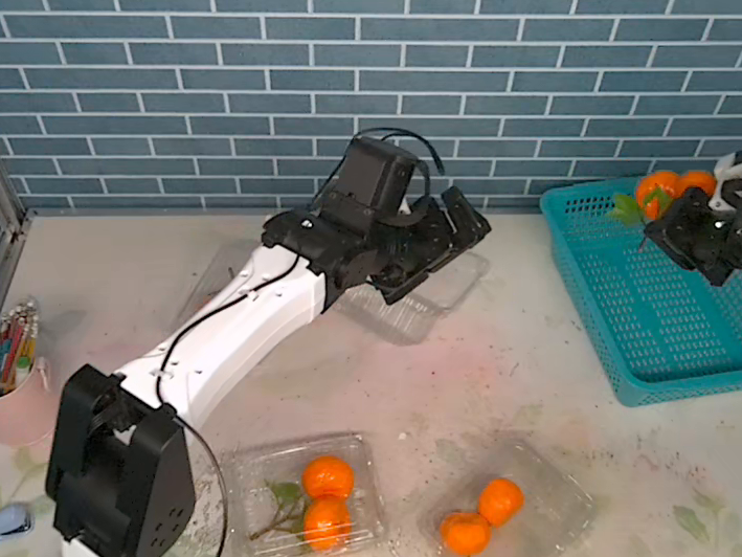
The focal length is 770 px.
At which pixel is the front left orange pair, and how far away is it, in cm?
(317, 508), 87.2 cm
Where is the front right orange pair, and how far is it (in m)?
(500, 502), 0.882 m
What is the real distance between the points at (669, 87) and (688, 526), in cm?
59.7
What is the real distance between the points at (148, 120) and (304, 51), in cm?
26.5
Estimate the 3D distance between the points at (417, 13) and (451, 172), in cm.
28.0
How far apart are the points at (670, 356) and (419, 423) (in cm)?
36.7
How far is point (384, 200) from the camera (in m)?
0.696
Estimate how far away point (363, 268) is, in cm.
67.6
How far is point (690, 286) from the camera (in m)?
1.143
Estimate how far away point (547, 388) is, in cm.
103.8
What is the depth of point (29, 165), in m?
1.199
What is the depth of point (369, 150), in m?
0.673
